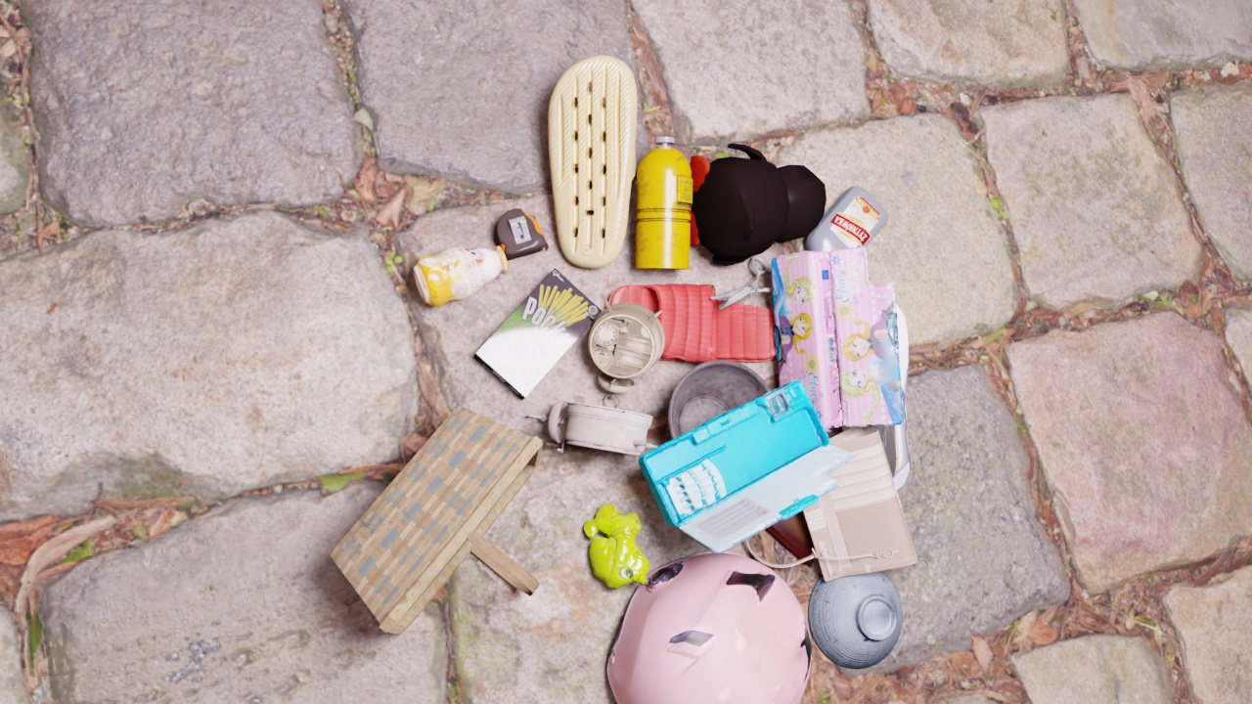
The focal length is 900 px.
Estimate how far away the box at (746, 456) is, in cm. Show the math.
Edges: (662, 514), (824, 430)
Physical span: about 21.4 cm
Span in pixels = sqrt((824 - 662)^2 + (514 - 430)^2) = 182 px
Depth = focal length * physical span / span in pixels = 900 * 21.4 / 182 = 105.8 cm
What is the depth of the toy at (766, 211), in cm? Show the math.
Edges: (691, 205), (825, 204)
Physical span: about 17.3 cm
Span in pixels = sqrt((825 - 691)^2 + (205 - 204)^2) = 134 px
Depth = focal length * physical span / span in pixels = 900 * 17.3 / 134 = 116.2 cm
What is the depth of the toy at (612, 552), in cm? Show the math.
Edges: (607, 503), (624, 586)
Physical span: about 10.1 cm
Span in pixels = sqrt((624 - 607)^2 + (586 - 503)^2) = 85 px
Depth = focal length * physical span / span in pixels = 900 * 10.1 / 85 = 106.9 cm
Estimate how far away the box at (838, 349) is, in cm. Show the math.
Edges: (838, 249), (838, 428)
Physical span: about 22.5 cm
Span in pixels = 428 - 249 = 179 px
Depth = focal length * physical span / span in pixels = 900 * 22.5 / 179 = 113.1 cm
